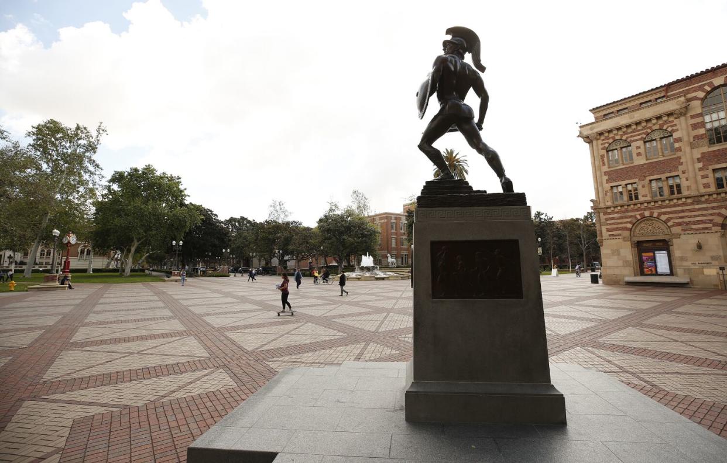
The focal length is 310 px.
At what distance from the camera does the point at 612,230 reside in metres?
24.2

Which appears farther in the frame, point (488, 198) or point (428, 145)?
point (428, 145)

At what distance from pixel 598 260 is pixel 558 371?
91097mm

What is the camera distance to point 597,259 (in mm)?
76688

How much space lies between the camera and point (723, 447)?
8.73 feet

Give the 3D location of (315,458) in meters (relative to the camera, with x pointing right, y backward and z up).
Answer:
(-0.39, -2.53, -1.87)

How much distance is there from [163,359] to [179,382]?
1.65 meters

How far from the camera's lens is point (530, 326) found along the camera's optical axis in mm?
3307

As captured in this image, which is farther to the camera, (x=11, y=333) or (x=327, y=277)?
(x=327, y=277)

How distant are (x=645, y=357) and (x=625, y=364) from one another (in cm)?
90

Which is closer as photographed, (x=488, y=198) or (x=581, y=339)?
(x=488, y=198)

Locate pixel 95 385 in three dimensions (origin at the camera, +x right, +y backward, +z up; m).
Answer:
(-4.41, -5.04, -2.53)

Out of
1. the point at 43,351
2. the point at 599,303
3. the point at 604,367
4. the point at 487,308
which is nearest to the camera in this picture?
the point at 487,308

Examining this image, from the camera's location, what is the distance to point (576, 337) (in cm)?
811

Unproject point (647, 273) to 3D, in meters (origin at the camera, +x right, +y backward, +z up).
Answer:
(20.98, -22.69, -3.12)

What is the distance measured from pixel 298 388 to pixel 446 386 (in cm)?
203

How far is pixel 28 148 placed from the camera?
28938mm

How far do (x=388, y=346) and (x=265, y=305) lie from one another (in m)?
9.30

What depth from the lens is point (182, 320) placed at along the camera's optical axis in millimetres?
10820

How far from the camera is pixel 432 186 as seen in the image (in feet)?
12.8

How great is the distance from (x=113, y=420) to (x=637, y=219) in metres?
30.8

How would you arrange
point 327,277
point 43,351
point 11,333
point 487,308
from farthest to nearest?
1. point 327,277
2. point 11,333
3. point 43,351
4. point 487,308

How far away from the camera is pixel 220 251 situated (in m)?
57.8
